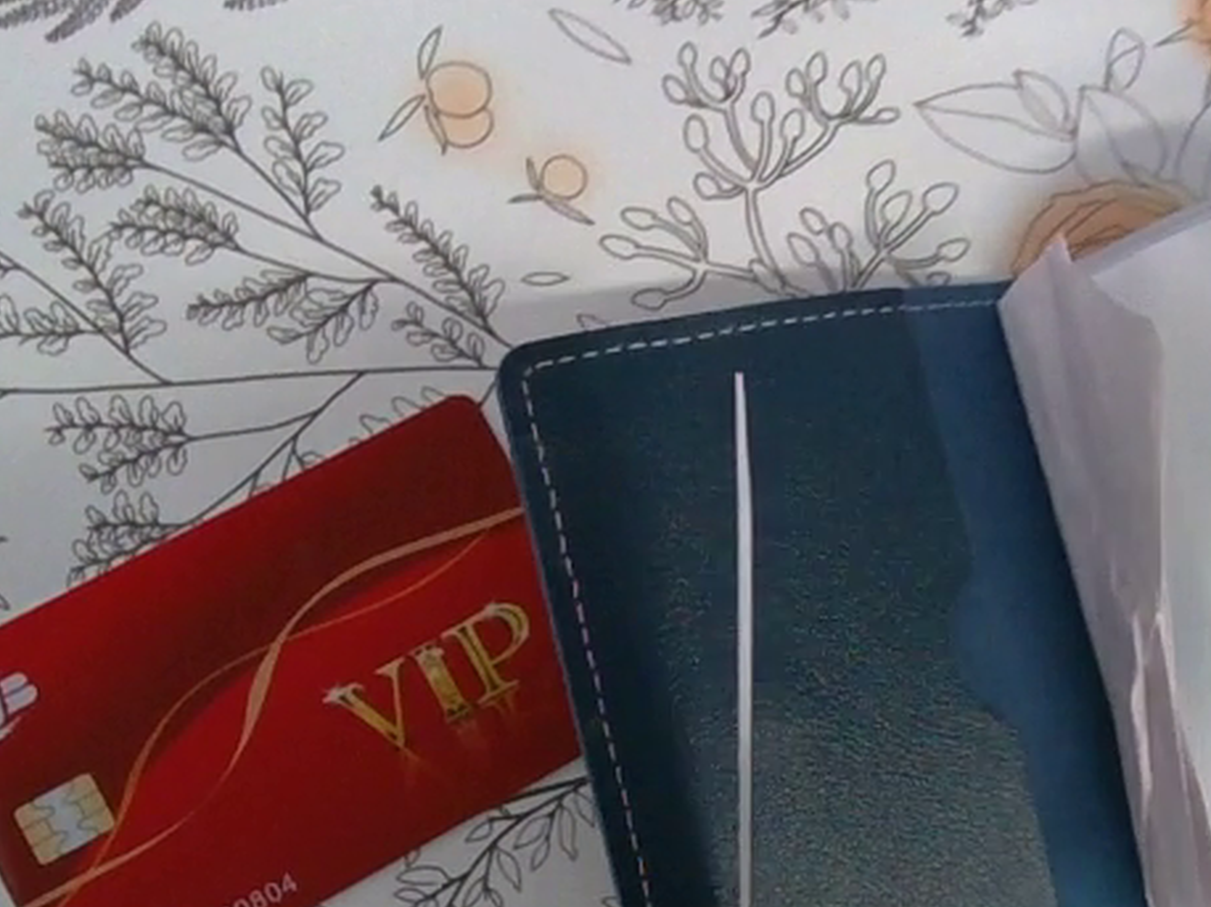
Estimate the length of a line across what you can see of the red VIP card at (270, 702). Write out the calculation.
Actual span ≈ 5.3 cm
Endpoints: (183, 534), (361, 877)
Span in the image = sqrt((361 - 183)^2 + (877 - 534)^2) = 386 px
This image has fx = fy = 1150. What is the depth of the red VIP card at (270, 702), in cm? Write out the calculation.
Depth = focal length * actual span / span in the image = 1150 * 5.3 / 386 = 15.8 cm
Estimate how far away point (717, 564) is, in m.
0.153
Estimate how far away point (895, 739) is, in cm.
15.3
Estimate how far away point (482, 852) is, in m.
0.158
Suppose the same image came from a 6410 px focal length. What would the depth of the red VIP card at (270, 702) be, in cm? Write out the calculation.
Depth = focal length * actual span / span in the image = 6410 * 5.3 / 386 = 88.0 cm
